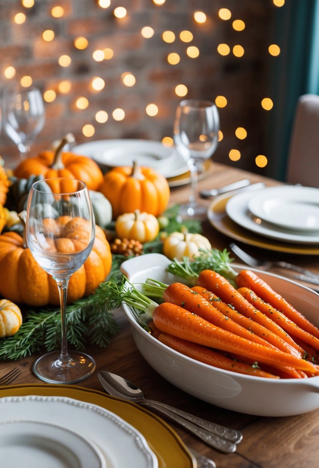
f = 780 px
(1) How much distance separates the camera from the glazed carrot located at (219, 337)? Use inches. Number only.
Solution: 32.1
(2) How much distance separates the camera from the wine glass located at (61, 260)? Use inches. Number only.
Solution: 33.0
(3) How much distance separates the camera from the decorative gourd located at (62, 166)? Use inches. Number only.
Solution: 49.5
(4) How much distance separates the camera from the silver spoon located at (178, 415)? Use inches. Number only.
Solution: 32.0
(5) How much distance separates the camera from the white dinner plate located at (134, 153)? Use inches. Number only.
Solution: 60.0
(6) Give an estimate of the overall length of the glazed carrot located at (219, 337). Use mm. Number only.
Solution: 180
